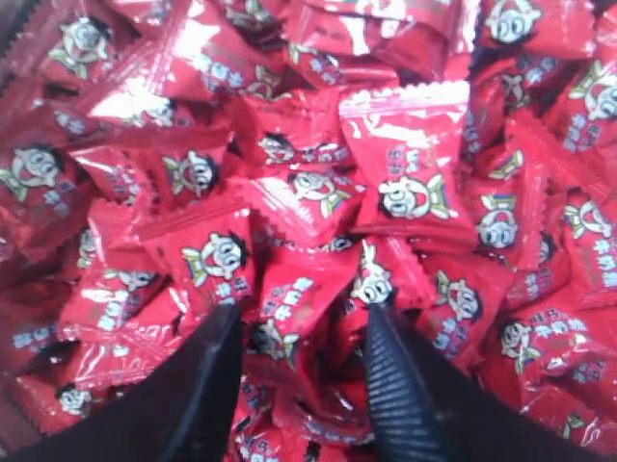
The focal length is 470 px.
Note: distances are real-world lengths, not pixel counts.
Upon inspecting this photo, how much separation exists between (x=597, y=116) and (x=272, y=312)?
0.096 meters

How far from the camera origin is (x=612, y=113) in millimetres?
117

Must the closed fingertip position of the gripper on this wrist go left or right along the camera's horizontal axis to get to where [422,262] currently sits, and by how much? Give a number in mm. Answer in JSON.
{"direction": "right", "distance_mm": 33}

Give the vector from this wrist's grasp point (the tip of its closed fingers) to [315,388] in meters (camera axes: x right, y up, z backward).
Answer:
(0.003, -0.016, -0.007)

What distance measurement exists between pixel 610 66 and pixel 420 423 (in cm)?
9.8

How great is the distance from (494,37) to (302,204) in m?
0.063

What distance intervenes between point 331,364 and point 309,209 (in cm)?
4.6

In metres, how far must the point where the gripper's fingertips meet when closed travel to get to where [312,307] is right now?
0.008

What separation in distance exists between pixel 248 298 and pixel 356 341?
32 mm

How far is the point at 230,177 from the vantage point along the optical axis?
133mm

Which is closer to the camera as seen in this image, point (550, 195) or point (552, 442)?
point (552, 442)

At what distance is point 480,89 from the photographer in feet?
0.414

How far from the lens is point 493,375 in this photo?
0.494 ft

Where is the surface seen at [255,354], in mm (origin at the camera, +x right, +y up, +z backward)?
(-13, -38, -125)

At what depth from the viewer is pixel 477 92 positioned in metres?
0.126

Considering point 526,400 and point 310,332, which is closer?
point 310,332

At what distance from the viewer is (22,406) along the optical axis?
15.3 cm

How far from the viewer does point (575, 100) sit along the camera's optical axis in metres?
0.125

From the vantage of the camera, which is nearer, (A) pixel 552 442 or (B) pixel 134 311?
(A) pixel 552 442

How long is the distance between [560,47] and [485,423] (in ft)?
0.293

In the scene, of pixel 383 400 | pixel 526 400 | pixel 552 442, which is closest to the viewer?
pixel 552 442

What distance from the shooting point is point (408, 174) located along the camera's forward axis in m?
0.115

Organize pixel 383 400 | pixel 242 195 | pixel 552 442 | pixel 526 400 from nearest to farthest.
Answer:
pixel 552 442, pixel 383 400, pixel 242 195, pixel 526 400

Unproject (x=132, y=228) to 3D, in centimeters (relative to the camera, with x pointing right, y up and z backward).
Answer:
(-4.7, -0.5, -12.9)

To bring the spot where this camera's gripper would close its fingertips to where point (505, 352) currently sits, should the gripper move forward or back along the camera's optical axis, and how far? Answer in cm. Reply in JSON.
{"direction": "forward", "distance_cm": 2.8}

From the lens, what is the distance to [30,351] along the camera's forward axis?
14.5 cm

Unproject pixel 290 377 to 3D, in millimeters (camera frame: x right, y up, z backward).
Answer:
(-4, -43, -123)
